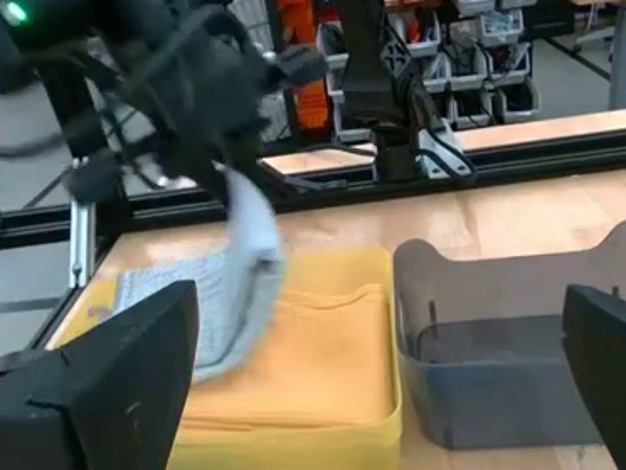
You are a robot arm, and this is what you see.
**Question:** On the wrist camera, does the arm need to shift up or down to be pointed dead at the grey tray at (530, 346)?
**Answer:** Down.

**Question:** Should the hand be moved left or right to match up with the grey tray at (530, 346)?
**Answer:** Right.

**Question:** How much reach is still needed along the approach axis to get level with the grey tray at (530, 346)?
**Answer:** Approx. 25.7 cm.

